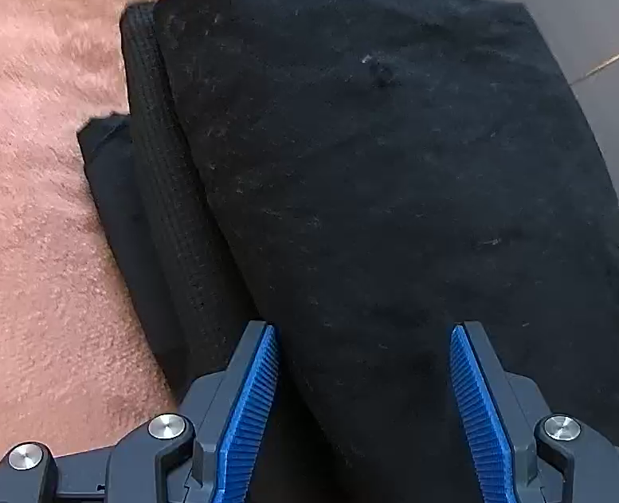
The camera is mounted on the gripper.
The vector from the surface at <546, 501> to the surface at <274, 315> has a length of 7.9 cm.
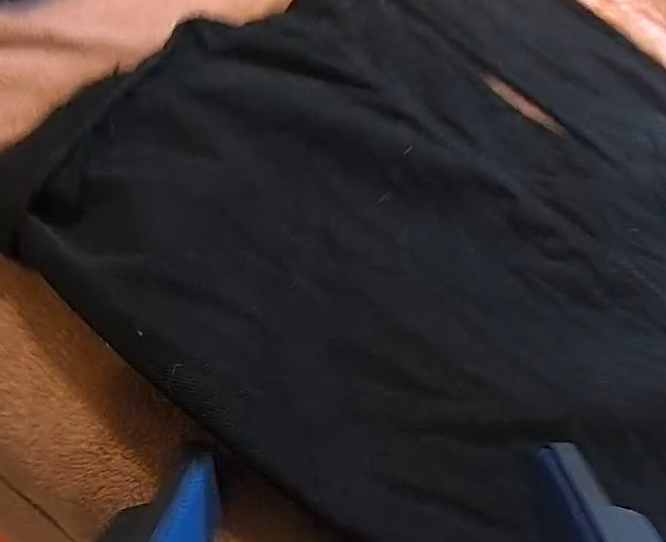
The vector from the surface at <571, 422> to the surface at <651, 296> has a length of 9.8 cm.
